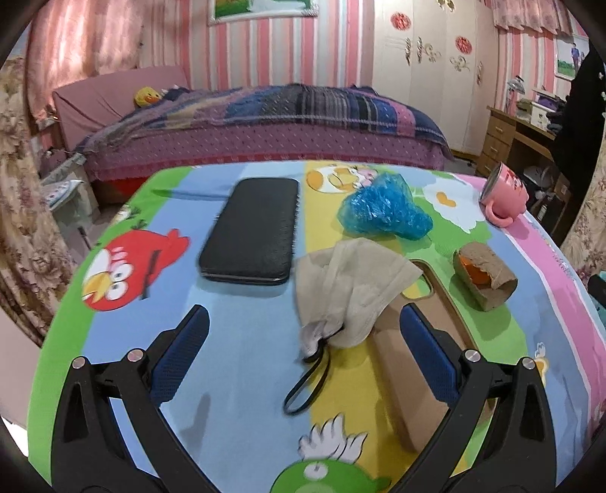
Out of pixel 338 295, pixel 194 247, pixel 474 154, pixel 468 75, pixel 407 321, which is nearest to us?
pixel 407 321

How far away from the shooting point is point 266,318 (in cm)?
16.0

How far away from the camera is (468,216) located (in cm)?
26.8

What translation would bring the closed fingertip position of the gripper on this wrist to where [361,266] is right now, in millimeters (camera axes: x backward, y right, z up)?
(-29, 41, 17)

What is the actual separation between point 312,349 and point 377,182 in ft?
0.53

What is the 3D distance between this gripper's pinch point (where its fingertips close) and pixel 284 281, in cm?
5.5

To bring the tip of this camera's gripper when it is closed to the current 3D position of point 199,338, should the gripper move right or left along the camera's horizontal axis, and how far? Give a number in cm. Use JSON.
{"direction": "left", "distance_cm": 4.8}

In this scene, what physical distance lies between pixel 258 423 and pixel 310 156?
3.242 feet

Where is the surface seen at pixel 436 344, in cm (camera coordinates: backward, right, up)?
(-7.3, 5.1, -3.9)

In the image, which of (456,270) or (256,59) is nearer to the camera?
(456,270)

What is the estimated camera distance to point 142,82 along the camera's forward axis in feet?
4.84

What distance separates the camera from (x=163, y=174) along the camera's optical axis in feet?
1.13

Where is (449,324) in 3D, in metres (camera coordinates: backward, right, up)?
(-0.147, 0.113, -0.064)

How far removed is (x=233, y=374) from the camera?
0.13m

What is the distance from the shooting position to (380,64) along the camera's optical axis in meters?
1.68

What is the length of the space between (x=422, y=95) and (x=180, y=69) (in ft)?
9.42

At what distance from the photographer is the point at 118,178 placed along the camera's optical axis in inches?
40.15

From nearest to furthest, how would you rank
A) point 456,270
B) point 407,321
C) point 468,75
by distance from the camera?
point 407,321, point 456,270, point 468,75

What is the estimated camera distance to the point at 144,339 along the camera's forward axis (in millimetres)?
136

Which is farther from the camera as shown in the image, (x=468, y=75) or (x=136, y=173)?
(x=468, y=75)

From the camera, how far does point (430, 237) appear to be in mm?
231

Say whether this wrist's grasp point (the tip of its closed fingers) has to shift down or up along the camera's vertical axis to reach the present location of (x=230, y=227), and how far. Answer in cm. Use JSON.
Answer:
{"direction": "up", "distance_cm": 4.8}

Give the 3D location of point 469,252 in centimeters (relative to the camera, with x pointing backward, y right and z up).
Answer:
(-16.6, 14.5, -1.0)

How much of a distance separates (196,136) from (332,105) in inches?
24.52

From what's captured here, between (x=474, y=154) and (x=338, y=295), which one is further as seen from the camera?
(x=474, y=154)

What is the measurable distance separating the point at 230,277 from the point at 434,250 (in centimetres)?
19.8
